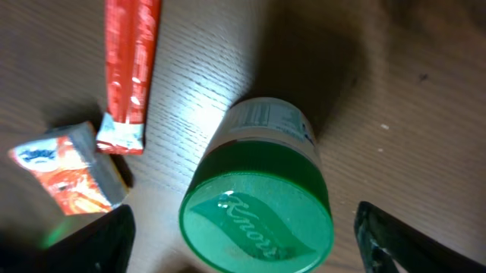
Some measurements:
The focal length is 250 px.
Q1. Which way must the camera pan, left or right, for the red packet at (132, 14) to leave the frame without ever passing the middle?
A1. Right.

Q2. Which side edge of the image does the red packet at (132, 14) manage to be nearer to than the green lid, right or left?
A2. Left.

